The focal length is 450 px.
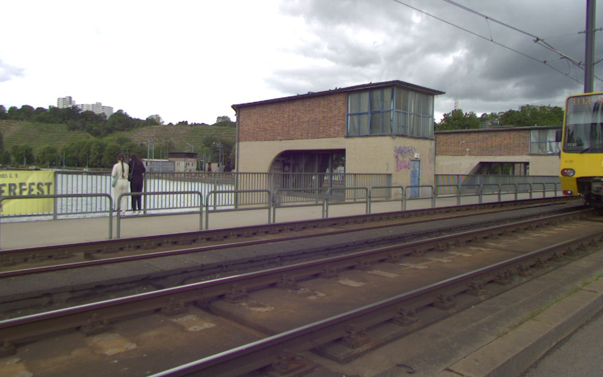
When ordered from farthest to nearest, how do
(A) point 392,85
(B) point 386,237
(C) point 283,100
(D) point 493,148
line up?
(D) point 493,148, (C) point 283,100, (A) point 392,85, (B) point 386,237

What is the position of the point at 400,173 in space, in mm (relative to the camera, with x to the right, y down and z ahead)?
(4632, -709, 22158)

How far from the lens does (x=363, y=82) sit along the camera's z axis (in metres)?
22.6

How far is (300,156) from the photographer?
29.4 m

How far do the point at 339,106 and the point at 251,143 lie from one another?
23.9 ft

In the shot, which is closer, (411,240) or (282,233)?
(411,240)

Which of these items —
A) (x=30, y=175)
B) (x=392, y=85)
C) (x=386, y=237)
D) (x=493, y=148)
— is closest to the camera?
(x=386, y=237)

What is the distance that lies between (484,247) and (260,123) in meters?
21.3

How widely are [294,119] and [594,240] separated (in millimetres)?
18689

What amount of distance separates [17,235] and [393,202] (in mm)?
14353

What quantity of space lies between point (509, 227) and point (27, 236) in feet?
32.7

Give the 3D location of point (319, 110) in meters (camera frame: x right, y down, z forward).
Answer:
(0.97, -4.12, 24.90)

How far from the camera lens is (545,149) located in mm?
43318

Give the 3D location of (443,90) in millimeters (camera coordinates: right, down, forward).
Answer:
(7355, -4947, 24561)

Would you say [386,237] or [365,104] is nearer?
[386,237]

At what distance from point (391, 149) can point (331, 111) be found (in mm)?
4221

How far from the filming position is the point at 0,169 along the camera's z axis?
31.6ft

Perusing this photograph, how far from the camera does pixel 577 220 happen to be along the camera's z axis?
13309mm

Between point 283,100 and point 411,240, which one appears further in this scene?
point 283,100

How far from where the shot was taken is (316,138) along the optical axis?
25.1 metres

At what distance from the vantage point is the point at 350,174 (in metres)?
23.5

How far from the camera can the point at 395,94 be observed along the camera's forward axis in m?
21.8

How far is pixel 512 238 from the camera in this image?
9.41m
